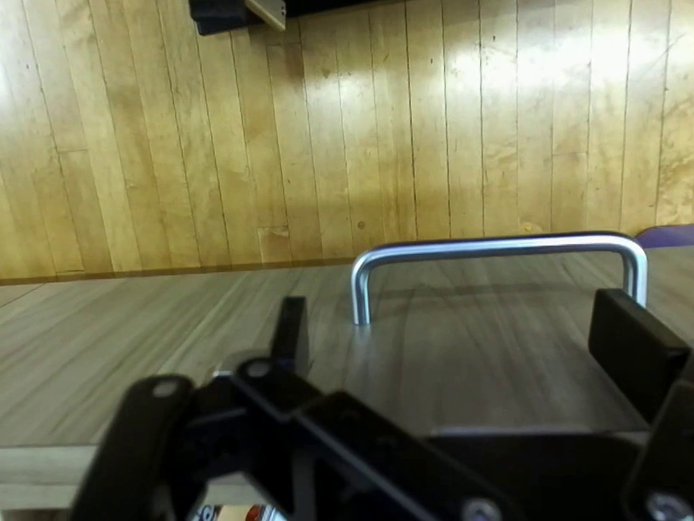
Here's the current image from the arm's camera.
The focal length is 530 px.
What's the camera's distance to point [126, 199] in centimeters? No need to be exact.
96
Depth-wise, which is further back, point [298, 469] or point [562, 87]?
point [562, 87]
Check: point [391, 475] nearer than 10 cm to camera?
yes
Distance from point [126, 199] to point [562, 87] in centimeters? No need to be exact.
77
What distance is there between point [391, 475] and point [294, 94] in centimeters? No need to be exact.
87
